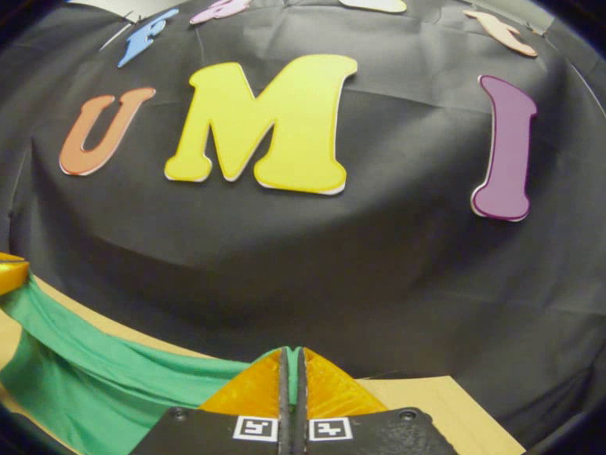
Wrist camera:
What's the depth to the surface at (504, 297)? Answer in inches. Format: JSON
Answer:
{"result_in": 13.2}
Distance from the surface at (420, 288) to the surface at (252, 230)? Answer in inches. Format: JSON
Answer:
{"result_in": 11.9}
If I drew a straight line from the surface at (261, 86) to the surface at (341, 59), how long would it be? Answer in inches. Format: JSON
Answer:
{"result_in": 6.6}
